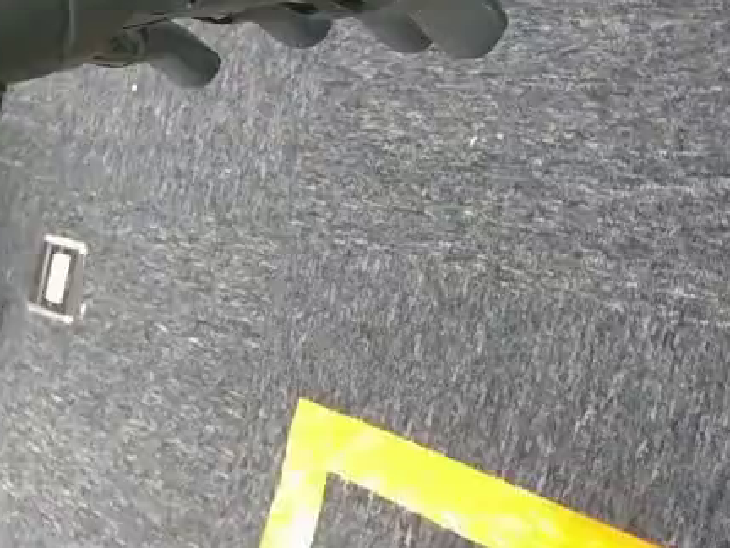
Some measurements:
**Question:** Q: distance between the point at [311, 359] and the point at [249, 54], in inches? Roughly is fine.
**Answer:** Approximately 12 inches.

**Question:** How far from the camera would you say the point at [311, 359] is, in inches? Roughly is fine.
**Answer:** Approximately 25 inches.

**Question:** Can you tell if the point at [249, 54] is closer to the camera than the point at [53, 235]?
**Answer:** Yes.

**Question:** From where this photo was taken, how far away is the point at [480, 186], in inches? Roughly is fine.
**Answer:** Approximately 23 inches.

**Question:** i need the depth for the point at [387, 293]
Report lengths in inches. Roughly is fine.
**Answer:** Approximately 24 inches.

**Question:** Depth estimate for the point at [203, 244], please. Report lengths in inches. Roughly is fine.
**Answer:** Approximately 29 inches.

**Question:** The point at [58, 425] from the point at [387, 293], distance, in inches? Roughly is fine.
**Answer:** Approximately 18 inches.

